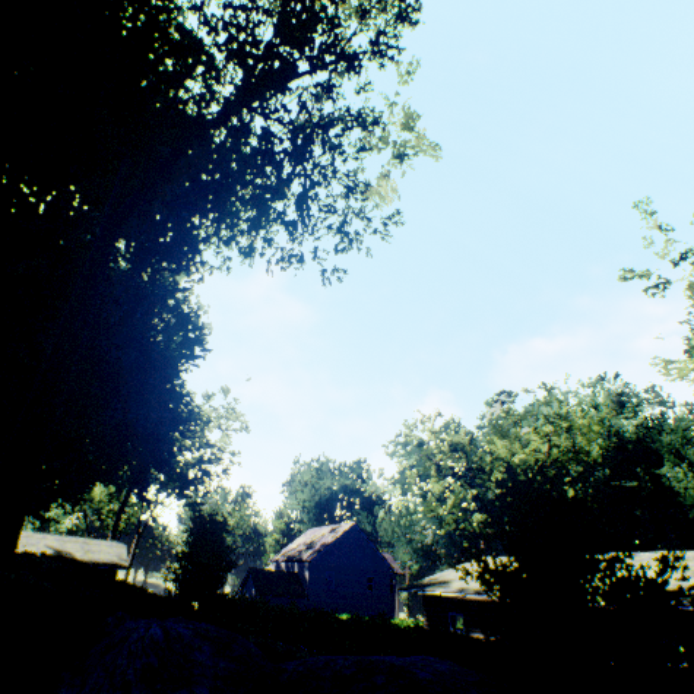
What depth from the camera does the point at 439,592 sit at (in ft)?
78.6

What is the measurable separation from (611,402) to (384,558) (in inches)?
1528

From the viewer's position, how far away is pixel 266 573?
155 feet

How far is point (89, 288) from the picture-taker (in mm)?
10297

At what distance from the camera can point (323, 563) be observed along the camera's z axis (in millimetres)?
48857

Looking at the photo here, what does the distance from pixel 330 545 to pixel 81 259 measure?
129 ft

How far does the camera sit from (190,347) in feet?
101

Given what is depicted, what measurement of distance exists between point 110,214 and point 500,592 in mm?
12187

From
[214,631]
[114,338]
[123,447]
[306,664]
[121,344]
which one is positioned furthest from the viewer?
[123,447]

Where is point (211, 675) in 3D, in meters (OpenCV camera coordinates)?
(-1.80, 4.32, 5.88)

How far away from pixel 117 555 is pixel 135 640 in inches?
1528

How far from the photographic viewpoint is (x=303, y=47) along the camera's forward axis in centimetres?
1210

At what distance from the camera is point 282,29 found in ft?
37.8

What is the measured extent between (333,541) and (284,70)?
47.8 metres

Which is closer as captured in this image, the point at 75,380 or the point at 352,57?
the point at 352,57

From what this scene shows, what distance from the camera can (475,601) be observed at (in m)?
23.5

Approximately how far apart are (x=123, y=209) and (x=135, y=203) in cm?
38

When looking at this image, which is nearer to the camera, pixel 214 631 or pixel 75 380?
pixel 214 631

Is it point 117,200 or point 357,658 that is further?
point 117,200

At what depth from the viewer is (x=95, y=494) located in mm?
48902

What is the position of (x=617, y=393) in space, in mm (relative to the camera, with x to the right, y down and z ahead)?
(36788, 6602, 68370)

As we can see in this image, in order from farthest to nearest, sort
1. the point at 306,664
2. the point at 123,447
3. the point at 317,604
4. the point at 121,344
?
the point at 317,604, the point at 123,447, the point at 121,344, the point at 306,664

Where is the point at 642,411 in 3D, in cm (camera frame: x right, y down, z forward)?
(4230, 950, 7224)
